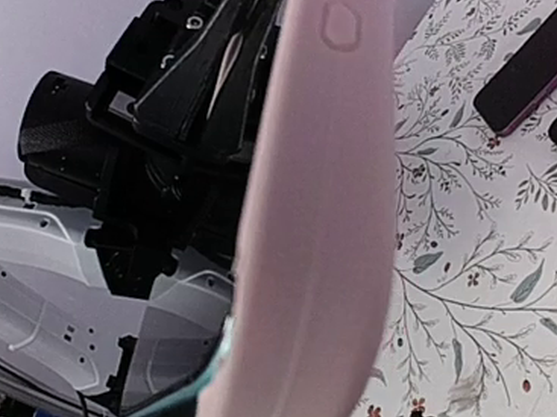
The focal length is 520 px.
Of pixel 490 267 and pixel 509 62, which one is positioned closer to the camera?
pixel 490 267

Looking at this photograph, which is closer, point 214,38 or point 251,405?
point 251,405

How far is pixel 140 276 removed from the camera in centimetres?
31.7

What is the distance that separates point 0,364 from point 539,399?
29.81 inches

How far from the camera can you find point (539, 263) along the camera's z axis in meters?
0.323

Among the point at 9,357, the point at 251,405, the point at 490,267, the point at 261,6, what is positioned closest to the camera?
the point at 251,405

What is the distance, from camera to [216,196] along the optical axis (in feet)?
0.834

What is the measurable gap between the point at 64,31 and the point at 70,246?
39.7 cm

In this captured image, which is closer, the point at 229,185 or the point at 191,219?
the point at 229,185

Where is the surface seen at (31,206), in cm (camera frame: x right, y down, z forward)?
(-16.8, 0.0, 32.5)

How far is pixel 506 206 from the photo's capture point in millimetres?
374

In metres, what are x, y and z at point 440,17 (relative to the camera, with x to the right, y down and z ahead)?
(0.203, -0.238, 0.595)

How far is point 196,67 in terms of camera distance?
6.30 inches

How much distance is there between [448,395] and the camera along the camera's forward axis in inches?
13.15

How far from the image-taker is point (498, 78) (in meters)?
0.437

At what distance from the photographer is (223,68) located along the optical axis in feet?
0.521

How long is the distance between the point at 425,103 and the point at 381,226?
1.726 feet

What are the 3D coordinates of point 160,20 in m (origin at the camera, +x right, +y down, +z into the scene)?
(-0.050, -0.078, 0.203)

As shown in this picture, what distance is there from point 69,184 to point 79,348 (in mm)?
261

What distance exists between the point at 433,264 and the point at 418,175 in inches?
4.35

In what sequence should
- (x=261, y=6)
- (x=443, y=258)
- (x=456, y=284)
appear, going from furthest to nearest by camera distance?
(x=443, y=258), (x=456, y=284), (x=261, y=6)

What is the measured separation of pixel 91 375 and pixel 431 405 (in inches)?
12.81

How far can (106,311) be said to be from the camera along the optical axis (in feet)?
2.415
